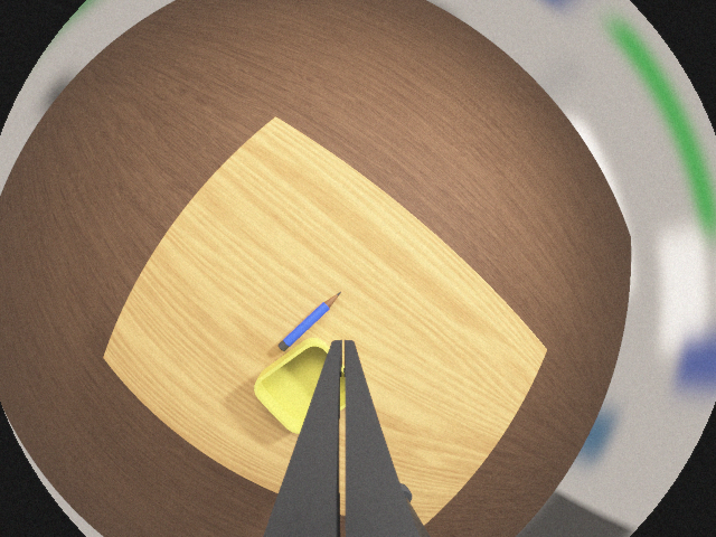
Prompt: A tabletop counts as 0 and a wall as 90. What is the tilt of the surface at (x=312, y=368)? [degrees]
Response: 0°.

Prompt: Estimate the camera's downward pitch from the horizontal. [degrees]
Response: 76°.

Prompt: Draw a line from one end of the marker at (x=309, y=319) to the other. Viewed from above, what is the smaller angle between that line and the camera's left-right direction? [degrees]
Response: 43°.

